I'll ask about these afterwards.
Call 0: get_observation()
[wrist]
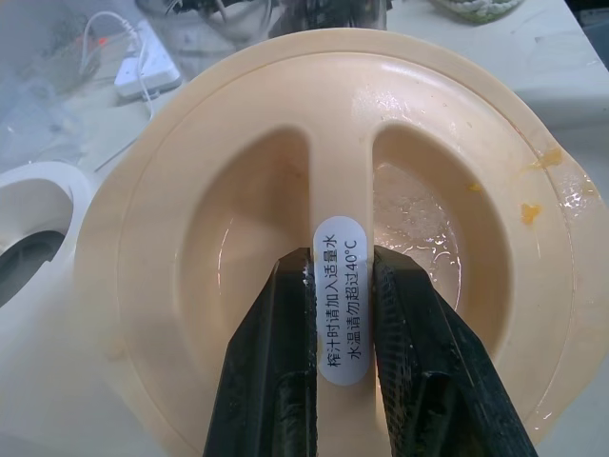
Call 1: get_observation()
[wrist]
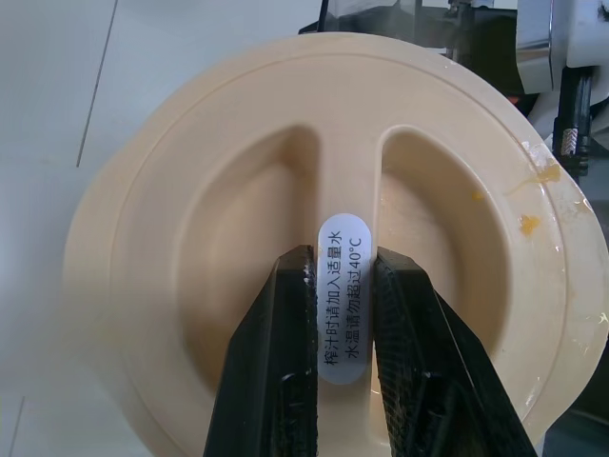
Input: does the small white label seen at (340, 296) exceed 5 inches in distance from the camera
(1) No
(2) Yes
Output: 1
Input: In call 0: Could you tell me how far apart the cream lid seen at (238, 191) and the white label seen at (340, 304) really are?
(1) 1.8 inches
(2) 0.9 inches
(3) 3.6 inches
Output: 1
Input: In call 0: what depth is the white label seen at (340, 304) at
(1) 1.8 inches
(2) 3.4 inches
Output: 2
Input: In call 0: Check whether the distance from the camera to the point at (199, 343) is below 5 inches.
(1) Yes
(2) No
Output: 1
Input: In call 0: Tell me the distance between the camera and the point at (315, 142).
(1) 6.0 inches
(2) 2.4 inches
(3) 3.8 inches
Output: 3
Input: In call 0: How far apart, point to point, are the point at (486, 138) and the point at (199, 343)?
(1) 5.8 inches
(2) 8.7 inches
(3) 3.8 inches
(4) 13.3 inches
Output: 3
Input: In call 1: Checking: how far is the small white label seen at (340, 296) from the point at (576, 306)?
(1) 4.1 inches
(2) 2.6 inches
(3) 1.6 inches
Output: 2
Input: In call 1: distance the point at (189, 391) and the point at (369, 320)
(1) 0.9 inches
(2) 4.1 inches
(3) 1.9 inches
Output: 3
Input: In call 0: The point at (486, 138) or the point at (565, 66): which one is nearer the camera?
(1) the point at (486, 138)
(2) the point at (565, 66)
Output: 1
